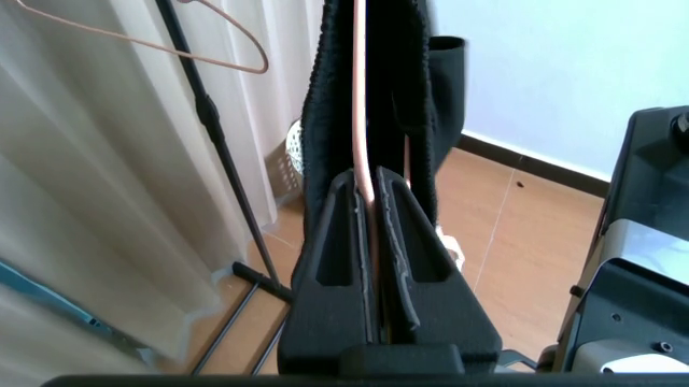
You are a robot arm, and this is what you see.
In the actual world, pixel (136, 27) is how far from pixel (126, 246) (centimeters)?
54.1 cm.
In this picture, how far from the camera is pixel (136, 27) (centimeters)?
64.2 cm.
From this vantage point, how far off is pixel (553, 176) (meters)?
1.517 m.
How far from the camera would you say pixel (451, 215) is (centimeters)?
146.4 cm.
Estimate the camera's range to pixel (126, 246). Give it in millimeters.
897 mm.
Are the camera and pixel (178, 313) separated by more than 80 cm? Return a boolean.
True
